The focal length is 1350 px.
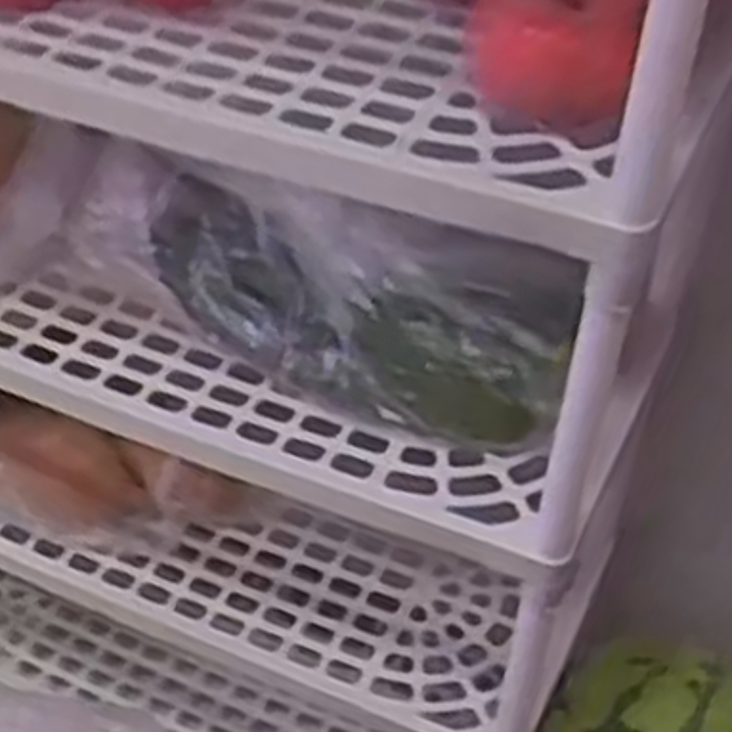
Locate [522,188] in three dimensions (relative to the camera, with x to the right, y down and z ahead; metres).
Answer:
(0.060, -0.068, 0.532)

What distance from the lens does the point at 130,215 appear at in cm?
78.0

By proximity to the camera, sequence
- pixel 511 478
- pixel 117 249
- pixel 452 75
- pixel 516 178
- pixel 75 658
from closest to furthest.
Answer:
pixel 516 178 < pixel 452 75 < pixel 511 478 < pixel 117 249 < pixel 75 658

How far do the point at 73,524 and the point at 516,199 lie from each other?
488 millimetres

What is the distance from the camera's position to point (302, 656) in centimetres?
85.5

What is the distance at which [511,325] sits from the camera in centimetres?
71.9

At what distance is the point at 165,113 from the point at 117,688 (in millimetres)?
628

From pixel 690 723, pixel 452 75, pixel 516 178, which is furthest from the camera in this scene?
pixel 690 723

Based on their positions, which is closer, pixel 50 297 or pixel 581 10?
pixel 581 10

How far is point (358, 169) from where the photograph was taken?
0.55 meters

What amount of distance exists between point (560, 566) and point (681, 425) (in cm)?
40.2

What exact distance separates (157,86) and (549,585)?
30.2 centimetres

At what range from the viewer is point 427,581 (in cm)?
89.8

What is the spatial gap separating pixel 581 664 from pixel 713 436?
0.23 meters

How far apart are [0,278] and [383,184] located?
320mm

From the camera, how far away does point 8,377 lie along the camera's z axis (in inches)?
29.85

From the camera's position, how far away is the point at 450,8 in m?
0.64

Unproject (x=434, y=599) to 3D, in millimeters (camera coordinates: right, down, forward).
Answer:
(46, 154, 891)

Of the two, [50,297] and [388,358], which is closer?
[388,358]

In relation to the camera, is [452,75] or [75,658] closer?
[452,75]

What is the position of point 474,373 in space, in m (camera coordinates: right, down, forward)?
(0.057, 0.004, 0.713)

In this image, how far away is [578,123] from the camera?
553 millimetres

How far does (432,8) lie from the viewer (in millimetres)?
646
